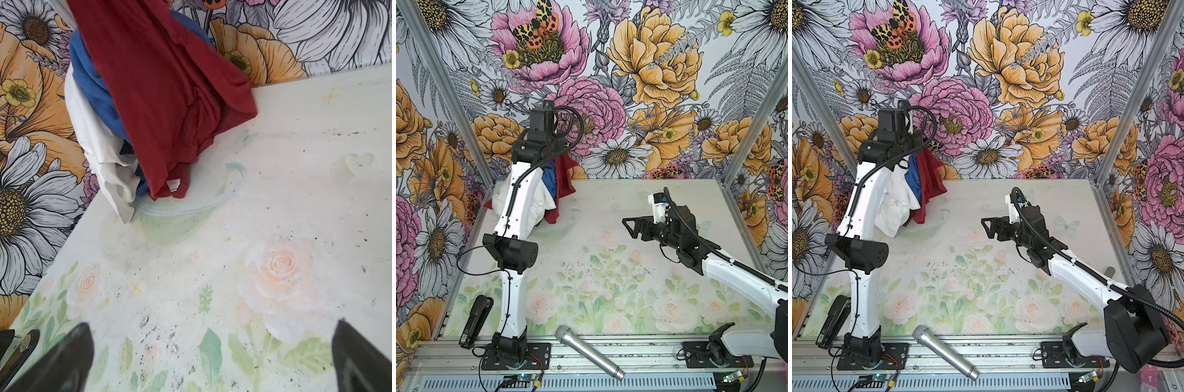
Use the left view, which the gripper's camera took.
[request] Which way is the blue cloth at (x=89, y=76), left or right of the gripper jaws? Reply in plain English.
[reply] The lateral correction needed for the blue cloth at (x=89, y=76) is to the left.
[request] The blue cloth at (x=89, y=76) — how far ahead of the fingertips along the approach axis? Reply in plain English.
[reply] For the fingertips to be even with the blue cloth at (x=89, y=76), the arm must advance 36.5 cm.
